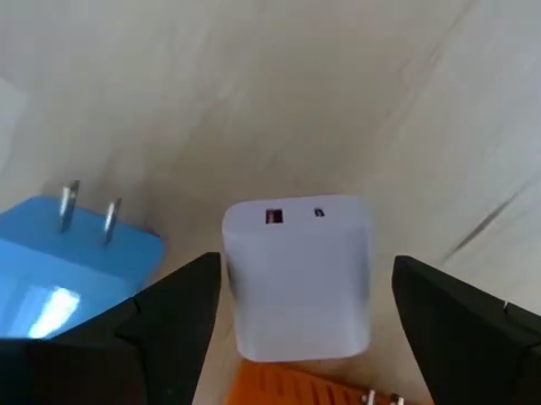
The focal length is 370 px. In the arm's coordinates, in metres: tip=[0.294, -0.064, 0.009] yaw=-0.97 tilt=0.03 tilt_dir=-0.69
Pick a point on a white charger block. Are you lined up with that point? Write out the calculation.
White charger block: pixel (296, 276)
Where the gripper would land: (305, 269)
Error right in the picture ≈ -0.004 m
Error up in the picture ≈ 0.004 m
Picture right, in the arm's axes = (cos(yaw), sin(yaw)) = (cos(-0.97), sin(-0.97)) = (0.565, -0.825)
Picture up, in the arm's axes = (-sin(yaw), cos(yaw)) = (0.825, 0.565)
Move = error right · picture right + error up · picture up = -0.004 · (0.565, -0.825) + 0.004 · (0.825, 0.565) = (0.001, 0.006) m
New position = tip + move = (0.294, -0.064) + (0.001, 0.006) = (0.295, -0.058) m
Length of the move = √(0.001² + 0.006²) = 0.006 m
Lined up (within 0.02 m)? 0.006 < 0.02, so yes
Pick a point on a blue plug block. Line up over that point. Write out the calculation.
Blue plug block: pixel (60, 270)
Where the gripper would land: (305, 269)
Error right in the picture ≈ -0.067 m
Error up in the picture ≈ 0.007 m
Picture right, in the arm's axes = (cos(yaw), sin(yaw)) = (cos(-0.97), sin(-0.97)) = (0.565, -0.825)
Picture up, in the arm's axes = (-sin(yaw), cos(yaw)) = (0.825, 0.565)
Move = error right · picture right + error up · picture up = -0.067 · (0.565, -0.825) + 0.007 · (0.825, 0.565) = (-0.032, 0.059) m
New position = tip + move = (0.294, -0.064) + (-0.032, 0.059) = (0.262, -0.005) m
Length of the move = √((-0.032)² + 0.059²) = 0.067 m
Lined up to begin with (within 0.02 m)? 0.067 ≥ 0.02, so no
